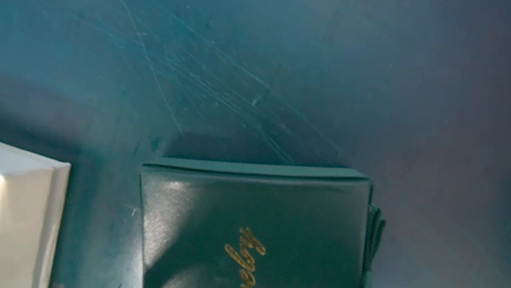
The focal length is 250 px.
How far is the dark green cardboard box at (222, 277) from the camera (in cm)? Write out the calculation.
Real span ~ 7.2 cm
Edge pixels: (144, 273), (361, 285)
Span in pixels = sqrt((361 - 144)**2 + (285 - 273)**2) = 217 px
Depth = focal length * real span / span in pixels = 250 * 7.2 / 217 = 8.3 cm
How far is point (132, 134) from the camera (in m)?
0.110
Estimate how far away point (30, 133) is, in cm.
11.3
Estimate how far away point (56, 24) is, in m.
0.107
